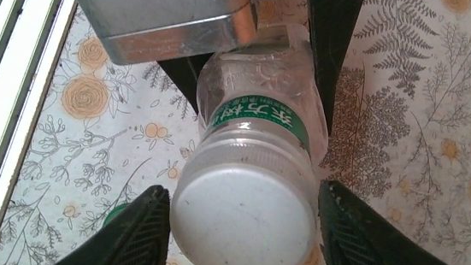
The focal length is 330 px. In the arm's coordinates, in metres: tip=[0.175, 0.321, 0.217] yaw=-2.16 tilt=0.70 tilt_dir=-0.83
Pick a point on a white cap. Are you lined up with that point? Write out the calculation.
White cap: at (244, 203)
Spot straight below the gripper: (244, 198)
Error right in the picture ~ -0.004 m
Error up in the picture ~ 0.000 m
Picture right, in the arm's axes = (cos(yaw), sin(yaw)) = (cos(-2.16), sin(-2.16)) = (-0.556, -0.831)
Picture up, in the arm's axes = (-sin(yaw), cos(yaw)) = (0.831, -0.556)
Move = error right * picture right + error up * picture up = -0.004 * (-0.556, -0.831) + 0.000 * (0.831, -0.556) = (0.002, 0.003) m
Target = tip + move = (0.175, 0.321) + (0.002, 0.003) = (0.177, 0.324) m
Length of the move = sqrt(0.002**2 + 0.003**2) = 0.004 m
Lined up (within 0.02 m)? 0.004 < 0.02, so yes
